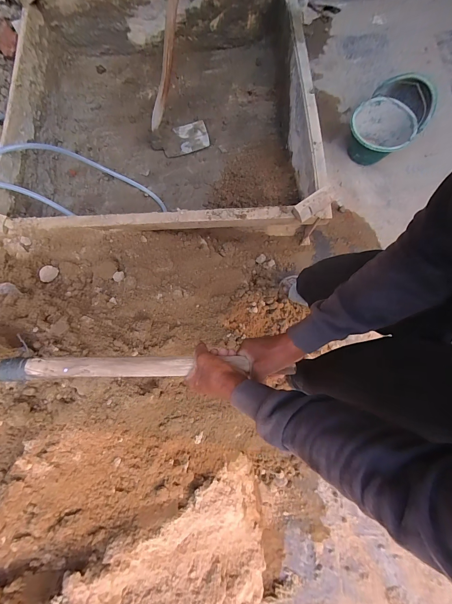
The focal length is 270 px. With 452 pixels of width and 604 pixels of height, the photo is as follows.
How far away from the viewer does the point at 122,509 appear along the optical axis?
0.652m

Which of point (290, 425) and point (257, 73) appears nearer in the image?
point (290, 425)

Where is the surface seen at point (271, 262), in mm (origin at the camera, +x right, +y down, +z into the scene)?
(195, -182, 1177)

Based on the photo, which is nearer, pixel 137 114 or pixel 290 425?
pixel 290 425

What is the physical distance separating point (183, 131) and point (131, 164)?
30.1 centimetres

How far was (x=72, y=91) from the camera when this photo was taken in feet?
4.137

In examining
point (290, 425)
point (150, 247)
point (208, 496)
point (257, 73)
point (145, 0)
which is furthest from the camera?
point (257, 73)

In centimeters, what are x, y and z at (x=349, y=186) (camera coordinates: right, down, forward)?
(59.3, -57.0, 129.7)

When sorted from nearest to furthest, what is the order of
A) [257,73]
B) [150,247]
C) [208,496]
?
[208,496] < [150,247] < [257,73]

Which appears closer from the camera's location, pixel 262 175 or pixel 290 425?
pixel 290 425

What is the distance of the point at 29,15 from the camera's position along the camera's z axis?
3.447 ft

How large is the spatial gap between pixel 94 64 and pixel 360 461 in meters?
1.923

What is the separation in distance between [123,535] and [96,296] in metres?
0.548

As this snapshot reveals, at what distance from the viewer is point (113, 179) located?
123.0 centimetres

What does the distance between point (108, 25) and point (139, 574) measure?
204.0 centimetres

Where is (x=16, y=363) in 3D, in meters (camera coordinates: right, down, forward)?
(-0.368, 0.104, 0.478)

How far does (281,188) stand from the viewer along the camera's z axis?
1.076 m

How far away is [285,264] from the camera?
3.913 ft

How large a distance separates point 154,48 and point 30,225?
1.177 meters

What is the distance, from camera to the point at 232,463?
0.869 m

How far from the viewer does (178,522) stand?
688 mm

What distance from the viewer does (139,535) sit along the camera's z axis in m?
0.629

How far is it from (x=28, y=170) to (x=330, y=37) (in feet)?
5.498
